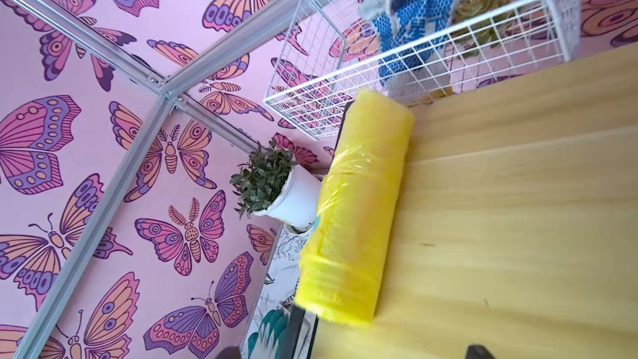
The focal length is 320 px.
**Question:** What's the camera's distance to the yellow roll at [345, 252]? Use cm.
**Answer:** ~18 cm

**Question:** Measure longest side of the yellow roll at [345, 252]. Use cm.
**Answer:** ~14 cm

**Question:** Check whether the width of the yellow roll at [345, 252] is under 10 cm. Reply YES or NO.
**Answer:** YES

